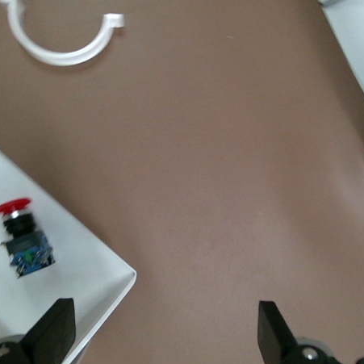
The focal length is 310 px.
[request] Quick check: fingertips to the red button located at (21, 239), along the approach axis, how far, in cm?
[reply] About 16.7 centimetres.
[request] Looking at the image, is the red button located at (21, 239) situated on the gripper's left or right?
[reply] Left for the red button located at (21, 239).
